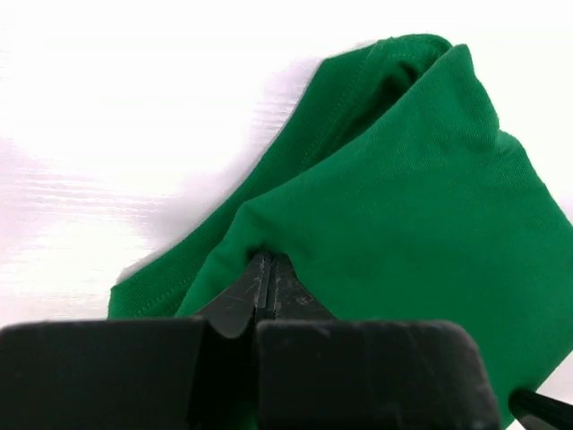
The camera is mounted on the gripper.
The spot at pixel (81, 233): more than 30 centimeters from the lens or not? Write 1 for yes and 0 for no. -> 0
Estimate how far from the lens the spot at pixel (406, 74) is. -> Roughly 14.9 centimeters
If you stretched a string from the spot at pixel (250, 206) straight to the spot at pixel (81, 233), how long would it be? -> Roughly 7.4 centimeters
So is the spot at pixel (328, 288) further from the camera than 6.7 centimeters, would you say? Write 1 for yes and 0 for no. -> 1
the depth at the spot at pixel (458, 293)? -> Roughly 17.3 centimeters
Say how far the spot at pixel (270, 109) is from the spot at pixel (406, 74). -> Roughly 6.0 centimeters
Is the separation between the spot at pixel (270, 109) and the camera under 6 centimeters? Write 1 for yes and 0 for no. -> 0
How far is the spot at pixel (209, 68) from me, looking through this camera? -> Roughly 14.0 centimeters
